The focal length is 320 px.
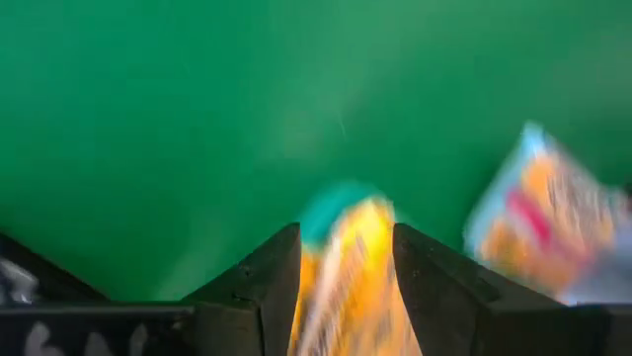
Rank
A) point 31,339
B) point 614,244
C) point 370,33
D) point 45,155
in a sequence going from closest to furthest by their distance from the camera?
point 31,339 → point 45,155 → point 370,33 → point 614,244

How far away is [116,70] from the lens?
0.211 meters

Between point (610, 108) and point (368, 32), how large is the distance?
0.926 ft

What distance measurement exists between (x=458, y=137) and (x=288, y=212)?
166 mm

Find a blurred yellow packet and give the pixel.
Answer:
[346, 277]

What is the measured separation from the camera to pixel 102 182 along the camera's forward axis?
219 millimetres

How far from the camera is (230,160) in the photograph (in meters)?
0.239

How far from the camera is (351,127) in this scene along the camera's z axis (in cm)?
25.9

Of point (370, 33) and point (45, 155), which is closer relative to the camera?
point (45, 155)

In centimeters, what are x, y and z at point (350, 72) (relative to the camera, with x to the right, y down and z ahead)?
(2.5, -8.6, 25.3)

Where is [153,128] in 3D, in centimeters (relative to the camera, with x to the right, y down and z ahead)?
(-11.5, -3.7, 22.2)

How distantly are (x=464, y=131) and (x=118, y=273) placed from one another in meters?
0.304

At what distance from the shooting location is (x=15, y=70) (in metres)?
0.197

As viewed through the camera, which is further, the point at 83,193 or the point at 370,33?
the point at 370,33

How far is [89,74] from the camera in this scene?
208mm

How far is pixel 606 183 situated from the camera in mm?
347

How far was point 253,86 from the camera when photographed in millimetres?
235

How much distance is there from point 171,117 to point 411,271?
0.200 metres
